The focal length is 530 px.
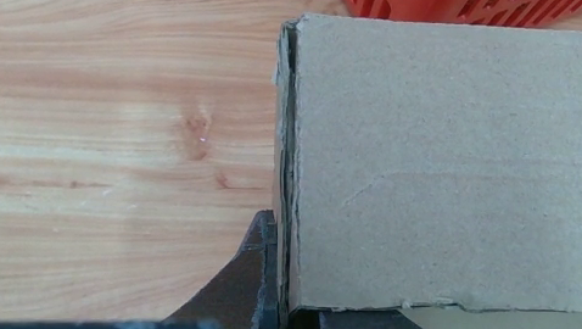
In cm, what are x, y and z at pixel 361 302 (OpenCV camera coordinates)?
(1.1, 2.2, 8.5)

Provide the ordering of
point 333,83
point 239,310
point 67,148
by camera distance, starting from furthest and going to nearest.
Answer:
point 67,148 > point 333,83 > point 239,310

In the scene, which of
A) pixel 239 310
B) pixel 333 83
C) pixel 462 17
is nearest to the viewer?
pixel 239 310

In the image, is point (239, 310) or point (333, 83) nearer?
point (239, 310)

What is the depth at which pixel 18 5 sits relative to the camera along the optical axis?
1.004 feet

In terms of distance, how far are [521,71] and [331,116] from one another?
42 mm

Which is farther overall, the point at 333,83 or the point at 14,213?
the point at 14,213

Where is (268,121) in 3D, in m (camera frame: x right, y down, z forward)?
(-0.013, -0.024, 0.295)

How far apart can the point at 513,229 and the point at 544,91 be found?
31 mm

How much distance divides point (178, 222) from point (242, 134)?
0.194 feet

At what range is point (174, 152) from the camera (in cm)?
28.3

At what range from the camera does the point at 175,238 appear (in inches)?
10.53

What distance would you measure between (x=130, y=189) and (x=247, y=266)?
0.186 m

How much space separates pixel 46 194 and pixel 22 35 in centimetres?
9.8

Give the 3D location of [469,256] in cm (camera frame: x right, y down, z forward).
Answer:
(3.2, 1.6, 9.3)

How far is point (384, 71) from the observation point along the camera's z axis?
0.105 m

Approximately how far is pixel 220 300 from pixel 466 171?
2.00 inches

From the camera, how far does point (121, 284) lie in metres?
0.257

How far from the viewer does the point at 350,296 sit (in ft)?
0.284

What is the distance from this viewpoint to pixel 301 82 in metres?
0.102

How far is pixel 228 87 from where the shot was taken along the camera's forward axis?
0.300 m

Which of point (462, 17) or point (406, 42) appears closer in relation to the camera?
point (406, 42)

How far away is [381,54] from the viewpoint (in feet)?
0.349
